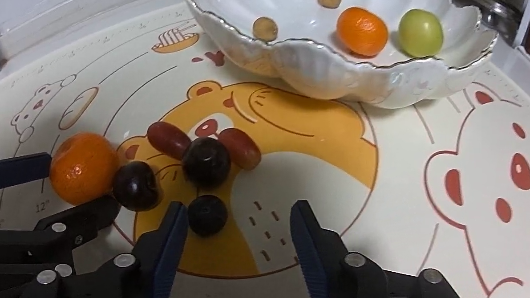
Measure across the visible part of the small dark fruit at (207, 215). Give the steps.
Real span: about 2.2 cm
Edges: (207, 194), (209, 237)
Apparent span = sqrt((209 - 207)^2 + (237 - 194)^2) = 43 px
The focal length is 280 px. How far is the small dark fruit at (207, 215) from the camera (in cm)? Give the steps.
Distance from the camera = focal length * real span / apparent span = 280 * 2.2 / 43 = 14.3 cm
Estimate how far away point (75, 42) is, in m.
0.317
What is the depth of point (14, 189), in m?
0.161
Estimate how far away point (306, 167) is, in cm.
16.0
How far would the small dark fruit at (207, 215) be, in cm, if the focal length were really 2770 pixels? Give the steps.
Distance from the camera = focal length * real span / apparent span = 2770 * 2.2 / 43 = 141.7 cm
